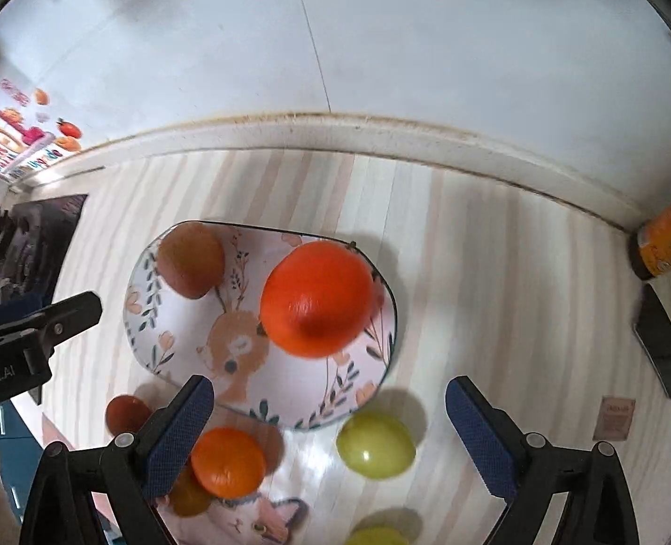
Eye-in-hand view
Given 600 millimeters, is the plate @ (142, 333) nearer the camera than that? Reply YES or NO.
YES

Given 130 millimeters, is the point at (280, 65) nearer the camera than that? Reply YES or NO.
NO

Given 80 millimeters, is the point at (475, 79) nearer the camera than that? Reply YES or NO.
NO

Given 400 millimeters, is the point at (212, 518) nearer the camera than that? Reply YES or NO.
YES

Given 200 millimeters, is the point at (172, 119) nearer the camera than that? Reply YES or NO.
NO

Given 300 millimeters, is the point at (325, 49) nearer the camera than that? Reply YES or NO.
YES

